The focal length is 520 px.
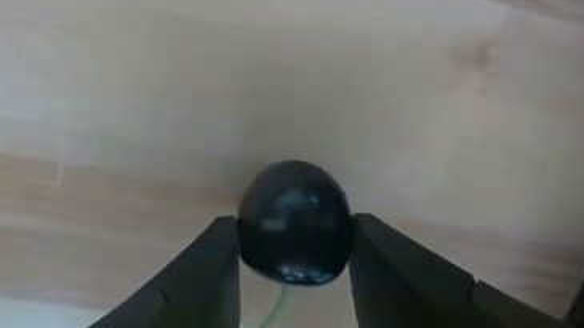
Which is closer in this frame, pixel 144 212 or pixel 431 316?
pixel 431 316

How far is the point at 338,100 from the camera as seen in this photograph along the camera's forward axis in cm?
11.3

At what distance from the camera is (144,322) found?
62 millimetres

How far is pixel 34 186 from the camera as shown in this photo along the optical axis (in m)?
0.107

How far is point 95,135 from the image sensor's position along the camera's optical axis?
0.347 feet

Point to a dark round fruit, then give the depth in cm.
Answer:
(293, 221), 10.1 cm

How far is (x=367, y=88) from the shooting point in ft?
0.374

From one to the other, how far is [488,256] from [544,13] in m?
0.060

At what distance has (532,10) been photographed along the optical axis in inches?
4.52

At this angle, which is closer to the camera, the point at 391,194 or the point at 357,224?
the point at 357,224

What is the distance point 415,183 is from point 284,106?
0.037 metres

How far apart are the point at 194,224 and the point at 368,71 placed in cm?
5.1

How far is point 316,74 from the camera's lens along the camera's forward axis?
0.362ft

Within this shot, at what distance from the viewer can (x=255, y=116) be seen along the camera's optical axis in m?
0.111

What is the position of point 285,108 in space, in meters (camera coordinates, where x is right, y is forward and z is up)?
(-0.002, 0.112, 0.012)

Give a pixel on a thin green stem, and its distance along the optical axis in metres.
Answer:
(269, 322), 0.132 metres

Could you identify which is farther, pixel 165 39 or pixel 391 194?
pixel 391 194

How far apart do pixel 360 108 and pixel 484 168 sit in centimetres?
3.5

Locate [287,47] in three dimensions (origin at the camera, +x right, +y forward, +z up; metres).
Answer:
(-0.001, 0.107, 0.024)
